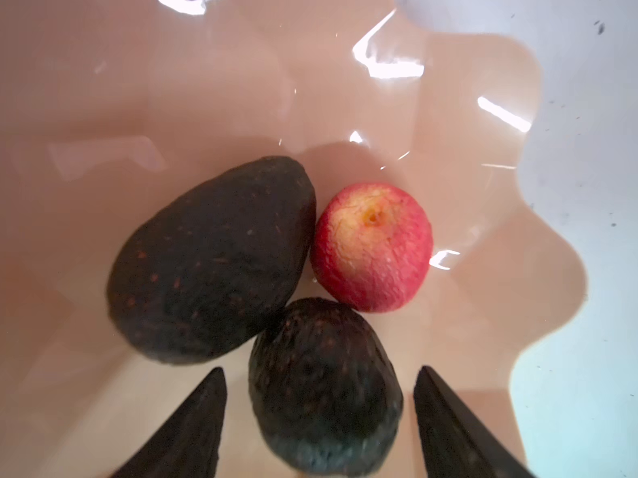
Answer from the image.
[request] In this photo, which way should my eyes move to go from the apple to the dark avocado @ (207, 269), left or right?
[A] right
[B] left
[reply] B
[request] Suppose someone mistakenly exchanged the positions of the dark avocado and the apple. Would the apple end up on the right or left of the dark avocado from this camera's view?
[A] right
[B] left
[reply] B
